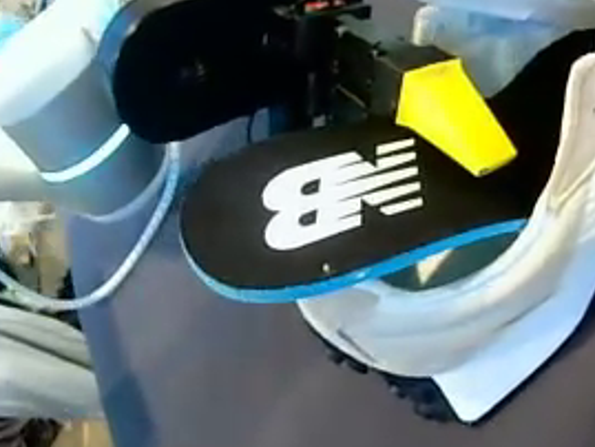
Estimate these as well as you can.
1. Can you tell how far the insole seen at column 341, row 204 is from the camera?
~12.7 centimetres
2. Can you tell how far the spot at pixel column 337, row 215 is from the camera?
~12.4 centimetres
3. Can you tell how far the spot at pixel column 355, row 226 is from the camera?
~12.1 centimetres
4. Can you tell how far the spot at pixel column 288, row 432 is from the camera?
~26.0 centimetres
5. Can you tell how far the spot at pixel column 191, row 151 is from the camera?
~48.8 centimetres
